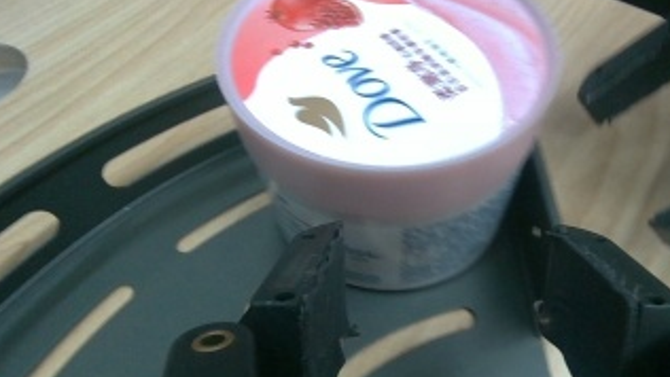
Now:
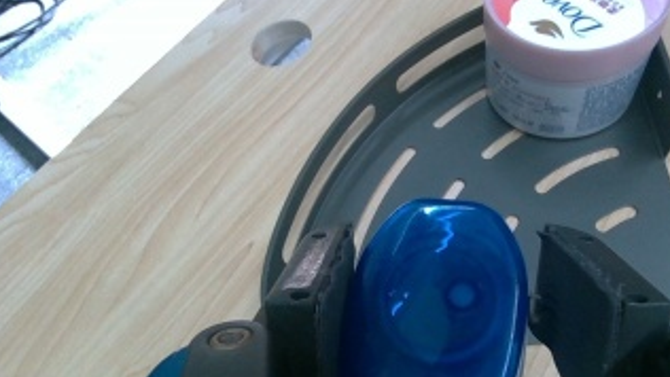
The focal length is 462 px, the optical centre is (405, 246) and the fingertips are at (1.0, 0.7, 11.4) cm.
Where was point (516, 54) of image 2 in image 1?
[268, 161]
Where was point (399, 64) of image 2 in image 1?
[94, 146]
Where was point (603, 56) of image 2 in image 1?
[423, 179]
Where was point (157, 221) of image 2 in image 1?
out of view
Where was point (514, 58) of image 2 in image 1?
[268, 167]
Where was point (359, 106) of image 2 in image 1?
[9, 209]
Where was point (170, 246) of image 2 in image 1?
out of view
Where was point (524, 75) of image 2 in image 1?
[292, 196]
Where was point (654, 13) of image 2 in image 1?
[517, 107]
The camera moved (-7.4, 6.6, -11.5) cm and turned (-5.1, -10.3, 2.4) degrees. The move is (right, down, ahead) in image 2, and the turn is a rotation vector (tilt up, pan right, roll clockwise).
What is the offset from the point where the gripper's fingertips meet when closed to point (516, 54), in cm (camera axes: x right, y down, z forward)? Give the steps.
Same point in image 1: (268, 161)
Lens distortion: small
With the camera's turn undone = (268, 161) rotated by (5.1, 10.3, -2.4) degrees = (349, 126)
Disparity in x = 349 - 516 = -167 px
Pixels from centre = 349 - 405 = -56 px
Depth = (focal length * move right - pixels from centre * move ahead) / disparity = (462 * (-7.4) - (-56) * (-11.5)) / (-167) = (-3418.8 - 644) / (-167) = -4062.8 / (-167) = 24.3 cm
Right of the camera = (x - centre x) * depth / focal length = (516 - 405) * 24.3 / 462 = 5.8 cm
Down from the camera = (y - centre y) * depth / focal length = (54 - 246) * 24.3 / 462 = -10.1 cm
Offset = (right, down, depth) - fingertips = (5.8, -10.1, 24.3) - (1.0, 0.7, 11.4) = (4.8, -10.8, 12.9) cm
Between the fingers? no
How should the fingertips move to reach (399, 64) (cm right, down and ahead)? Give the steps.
Same point in image 1: (94, 146)
Lens distortion: small
With the camera's turn undone = (94, 146) rotated by (5.1, 10.3, -2.4) degrees = (194, 124)
Disparity in x = 194 - 399 = -205 px
Pixels from centre = 194 - 405 = -211 px
Depth = (focal length * move right - pixels from centre * move ahead) / disparity = (462 * (-7.4) - (-211) * (-11.5)) / (-205) = (-3418.8 - 2426.5) / (-205) = -5845.3 / (-205) = 28.5 cm
Right of the camera = (x - centre x) * depth / focal length = (399 - 405) * 28.5 / 462 = -0.4 cm
Down from the camera = (y - centre y) * depth / focal length = (64 - 246) * 28.5 / 462 = -11.2 cm
Offset = (right, down, depth) - fingertips = (-0.4, -11.2, 28.5) - (1.0, 0.7, 11.4) = (-1.4, -11.9, 17.1) cm
Between the fingers? no
